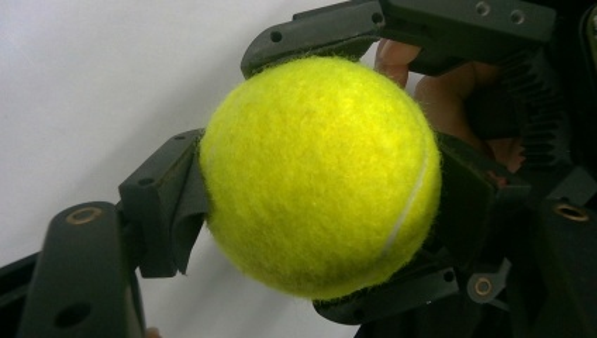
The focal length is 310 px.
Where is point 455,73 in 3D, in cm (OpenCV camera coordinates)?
(8.9, -5.4, 17.2)

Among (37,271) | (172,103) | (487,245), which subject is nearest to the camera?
(37,271)

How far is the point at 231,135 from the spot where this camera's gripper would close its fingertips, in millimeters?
33

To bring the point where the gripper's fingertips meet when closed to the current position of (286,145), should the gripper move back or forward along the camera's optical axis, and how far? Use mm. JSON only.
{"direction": "back", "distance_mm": 31}

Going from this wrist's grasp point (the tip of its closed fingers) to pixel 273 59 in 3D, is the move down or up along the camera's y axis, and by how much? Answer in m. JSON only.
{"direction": "up", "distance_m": 0.038}

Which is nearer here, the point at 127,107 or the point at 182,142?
the point at 182,142

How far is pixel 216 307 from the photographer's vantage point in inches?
6.17

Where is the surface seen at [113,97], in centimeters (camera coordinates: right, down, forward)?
(-9.2, -3.6, 15.1)

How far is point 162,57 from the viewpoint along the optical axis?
169mm

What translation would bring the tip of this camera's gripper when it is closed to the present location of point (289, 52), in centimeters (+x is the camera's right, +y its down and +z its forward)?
(-0.8, -4.1, 1.2)

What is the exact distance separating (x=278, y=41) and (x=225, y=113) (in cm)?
4.7

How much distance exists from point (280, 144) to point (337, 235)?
0.027 m

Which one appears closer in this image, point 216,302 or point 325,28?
point 325,28

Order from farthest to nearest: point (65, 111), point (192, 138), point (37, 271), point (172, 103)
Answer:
point (172, 103)
point (65, 111)
point (192, 138)
point (37, 271)

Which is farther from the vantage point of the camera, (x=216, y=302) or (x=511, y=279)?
(x=216, y=302)

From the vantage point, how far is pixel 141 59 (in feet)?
0.533

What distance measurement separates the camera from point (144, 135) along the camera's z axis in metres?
0.155

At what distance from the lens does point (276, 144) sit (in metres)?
0.078

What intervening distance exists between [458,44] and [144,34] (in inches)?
6.22

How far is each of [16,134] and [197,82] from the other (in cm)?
8.6

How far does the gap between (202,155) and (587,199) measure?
0.483 feet

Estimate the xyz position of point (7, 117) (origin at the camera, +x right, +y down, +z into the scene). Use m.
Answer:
(-0.122, -0.022, 0.127)

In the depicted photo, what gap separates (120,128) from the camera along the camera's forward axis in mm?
150

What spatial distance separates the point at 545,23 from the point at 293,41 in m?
0.098

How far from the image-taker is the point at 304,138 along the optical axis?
76 mm

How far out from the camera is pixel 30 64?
0.135 m

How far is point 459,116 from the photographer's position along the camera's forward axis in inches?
6.70
